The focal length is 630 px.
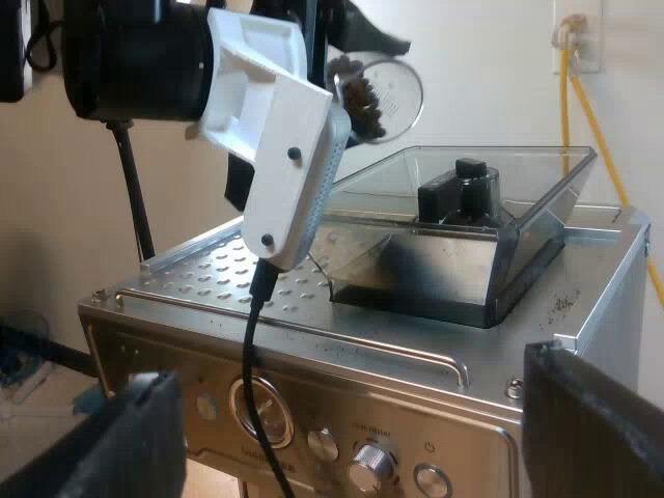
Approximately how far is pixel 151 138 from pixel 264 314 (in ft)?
4.414

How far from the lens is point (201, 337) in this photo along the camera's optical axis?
1.153ft

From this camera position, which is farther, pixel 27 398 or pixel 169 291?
pixel 27 398

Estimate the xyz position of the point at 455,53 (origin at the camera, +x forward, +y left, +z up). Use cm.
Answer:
(111.4, -20.0, 36.2)

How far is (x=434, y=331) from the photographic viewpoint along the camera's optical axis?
321 mm

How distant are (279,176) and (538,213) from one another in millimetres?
126

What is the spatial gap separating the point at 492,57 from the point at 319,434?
91.4 centimetres

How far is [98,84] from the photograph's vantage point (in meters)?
0.279

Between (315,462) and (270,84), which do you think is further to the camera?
(315,462)

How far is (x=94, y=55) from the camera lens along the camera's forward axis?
0.274 meters

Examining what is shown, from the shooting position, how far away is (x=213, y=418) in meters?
0.372

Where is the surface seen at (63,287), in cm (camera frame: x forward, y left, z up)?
(205.2, 89.1, -8.8)

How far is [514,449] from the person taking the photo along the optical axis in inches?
10.24

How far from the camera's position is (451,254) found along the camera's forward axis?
303mm

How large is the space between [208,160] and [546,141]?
0.794m

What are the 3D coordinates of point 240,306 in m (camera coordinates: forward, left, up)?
(0.373, 0.059, -0.027)

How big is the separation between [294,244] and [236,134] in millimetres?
63

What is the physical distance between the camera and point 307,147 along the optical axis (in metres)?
0.270

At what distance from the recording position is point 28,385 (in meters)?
2.168

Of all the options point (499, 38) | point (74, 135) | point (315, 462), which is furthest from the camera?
point (74, 135)

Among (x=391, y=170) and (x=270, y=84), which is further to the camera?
(x=391, y=170)

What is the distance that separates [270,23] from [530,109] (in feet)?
2.808

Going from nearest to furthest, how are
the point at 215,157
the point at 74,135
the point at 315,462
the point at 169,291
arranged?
the point at 315,462, the point at 169,291, the point at 215,157, the point at 74,135
